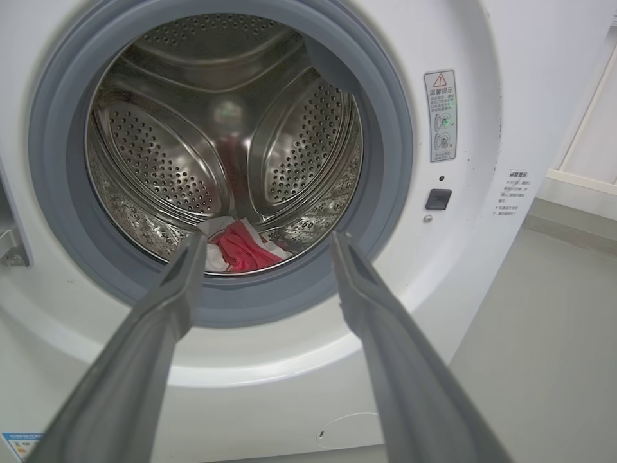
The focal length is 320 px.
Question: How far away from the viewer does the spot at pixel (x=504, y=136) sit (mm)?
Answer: about 293 millimetres

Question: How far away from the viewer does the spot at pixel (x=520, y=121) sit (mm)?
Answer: about 289 millimetres

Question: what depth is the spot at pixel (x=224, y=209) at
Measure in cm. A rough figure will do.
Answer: about 71 centimetres

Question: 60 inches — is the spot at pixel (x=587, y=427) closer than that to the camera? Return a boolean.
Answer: true

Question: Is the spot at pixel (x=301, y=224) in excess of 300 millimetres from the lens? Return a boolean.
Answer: true

